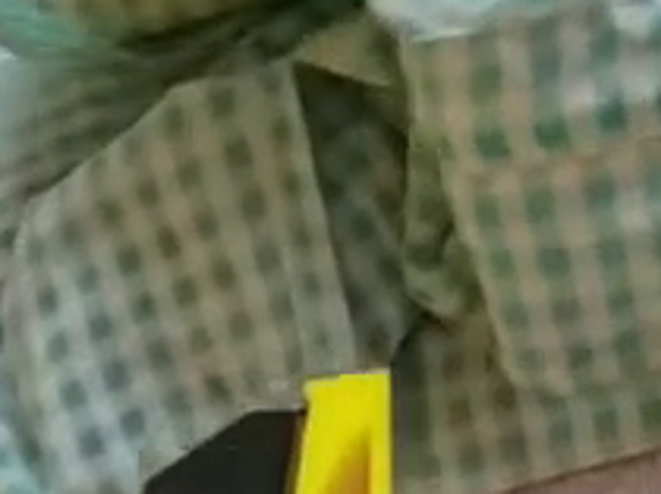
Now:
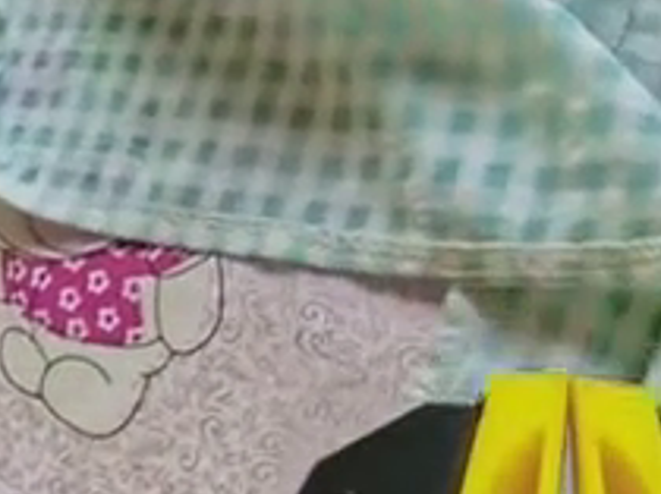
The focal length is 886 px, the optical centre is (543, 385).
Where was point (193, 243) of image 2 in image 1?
out of view
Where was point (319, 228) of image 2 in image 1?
out of view
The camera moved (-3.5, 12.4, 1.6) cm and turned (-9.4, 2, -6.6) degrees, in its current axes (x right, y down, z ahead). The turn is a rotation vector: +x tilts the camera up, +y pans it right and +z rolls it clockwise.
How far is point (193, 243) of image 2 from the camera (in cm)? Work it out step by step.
In image 1: out of view, so can't triangulate
Depth by eye ≈ 26.1 cm
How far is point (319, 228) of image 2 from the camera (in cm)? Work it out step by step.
In image 1: out of view, so can't triangulate
Depth by eye ≈ 25.2 cm
